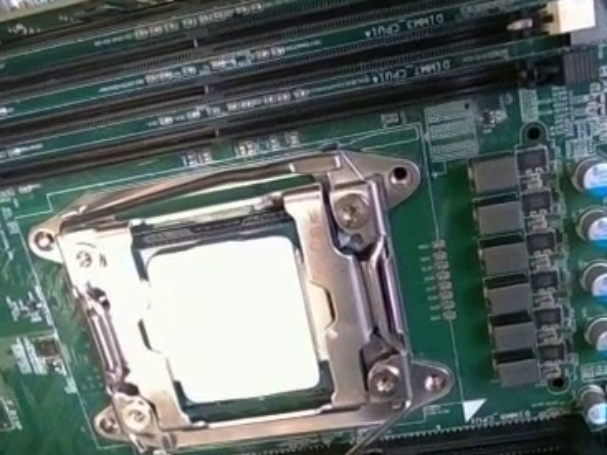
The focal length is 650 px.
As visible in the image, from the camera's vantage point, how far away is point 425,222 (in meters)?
0.161

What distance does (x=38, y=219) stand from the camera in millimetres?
174

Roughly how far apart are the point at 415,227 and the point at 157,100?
0.228ft

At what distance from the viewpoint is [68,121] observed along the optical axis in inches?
6.41

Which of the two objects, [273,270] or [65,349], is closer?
[273,270]

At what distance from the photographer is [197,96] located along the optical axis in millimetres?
158

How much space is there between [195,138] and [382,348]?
0.070m

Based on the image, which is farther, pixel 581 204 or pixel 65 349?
pixel 65 349

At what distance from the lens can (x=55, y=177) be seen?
16.9 centimetres

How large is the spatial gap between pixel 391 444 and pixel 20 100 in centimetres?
13.1

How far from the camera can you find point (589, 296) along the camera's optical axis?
0.528ft

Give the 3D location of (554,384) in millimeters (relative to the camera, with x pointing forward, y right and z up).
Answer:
(168, 67, -42)

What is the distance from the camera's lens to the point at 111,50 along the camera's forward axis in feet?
0.514

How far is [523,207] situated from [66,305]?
12.3cm

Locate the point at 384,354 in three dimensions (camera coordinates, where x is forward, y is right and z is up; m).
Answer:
(0.167, 0.021, -0.033)

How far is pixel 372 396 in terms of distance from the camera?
6.63 inches

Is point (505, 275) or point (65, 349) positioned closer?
point (505, 275)
